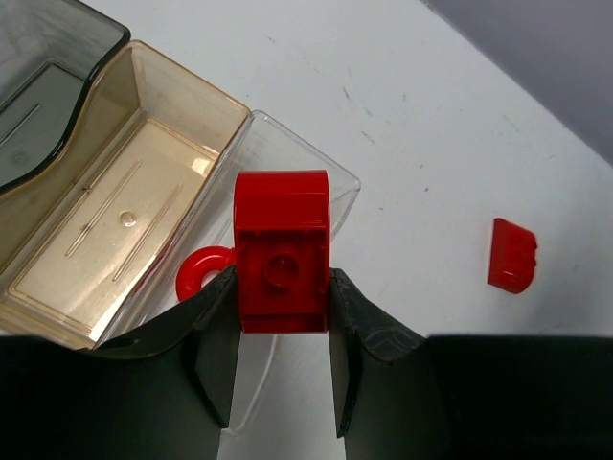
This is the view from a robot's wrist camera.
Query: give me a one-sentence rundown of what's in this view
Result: A black gripper holds a red plastic block over a white surface, next to clear, amber and grey plastic bins, with a red ring-shaped piece by the clear bin and another red piece off to the right.
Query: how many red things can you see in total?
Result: three
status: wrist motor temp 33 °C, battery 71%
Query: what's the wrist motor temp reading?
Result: 33 °C
Query: What's the distance from my viewpoint to the joined plastic bins at (305, 146)?
Result: It's about 30.1 cm away.
Query: If I drew a straight line from the red arched plastic brick at (281, 230) to the surface at (77, 265), how long would it be?
Result: Just about 16.9 cm.
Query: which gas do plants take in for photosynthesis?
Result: carbon dioxide
Query: What is the Euclidean distance between the surface at (239, 167) and the surface at (374, 346)?
Result: Best guess: 23.0 cm.
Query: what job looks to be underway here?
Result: sorting blocks into bins
Query: What is the direct line distance between the surface at (438, 174) and the joined plastic bins at (305, 146)?
Result: ~12.8 cm
